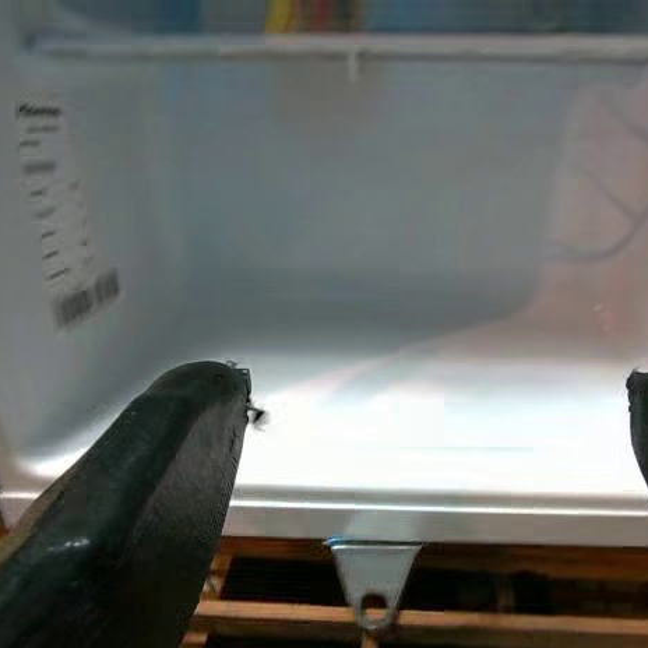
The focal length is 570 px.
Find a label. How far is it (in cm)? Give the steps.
Position in the image: (81, 285)
Edge pixels: (31, 96), (90, 314)
Apparent size = √((90 - 31)² + (314 - 96)²) = 226 px
Real size ≈ 11.4 cm
Distance = focal length × real size / apparent size = 570 × 11.4 / 226 = 28.8 cm
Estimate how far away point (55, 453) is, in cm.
28.8
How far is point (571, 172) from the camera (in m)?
0.396
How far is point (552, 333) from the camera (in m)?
0.418
